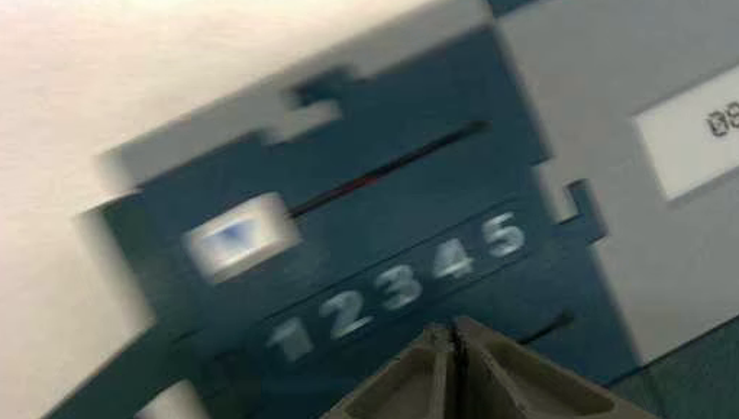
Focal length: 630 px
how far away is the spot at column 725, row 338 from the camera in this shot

163 mm

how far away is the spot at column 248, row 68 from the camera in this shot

240 mm

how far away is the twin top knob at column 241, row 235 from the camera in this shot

142 mm

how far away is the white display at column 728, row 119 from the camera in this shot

162 mm

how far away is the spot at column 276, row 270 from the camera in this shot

155 mm

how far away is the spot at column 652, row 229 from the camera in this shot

161 mm

